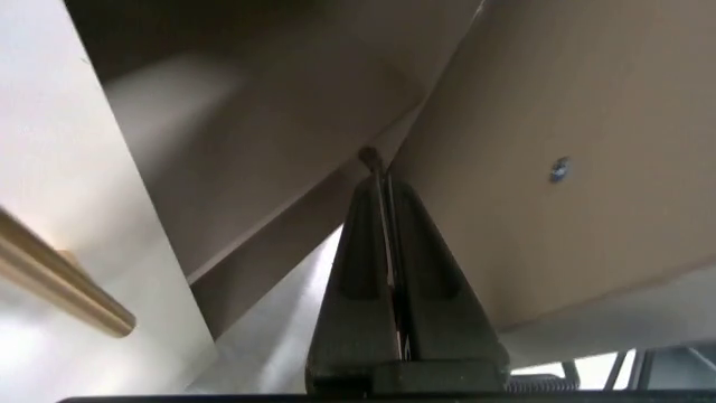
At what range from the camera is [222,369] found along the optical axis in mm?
597

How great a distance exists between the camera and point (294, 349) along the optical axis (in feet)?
2.13

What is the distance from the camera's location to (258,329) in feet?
2.10

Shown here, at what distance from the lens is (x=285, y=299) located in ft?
2.23

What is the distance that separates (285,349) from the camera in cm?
64.0

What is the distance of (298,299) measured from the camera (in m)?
0.69

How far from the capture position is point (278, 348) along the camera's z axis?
0.64 m

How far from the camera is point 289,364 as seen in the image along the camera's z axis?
0.64 metres

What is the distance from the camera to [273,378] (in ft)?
2.02
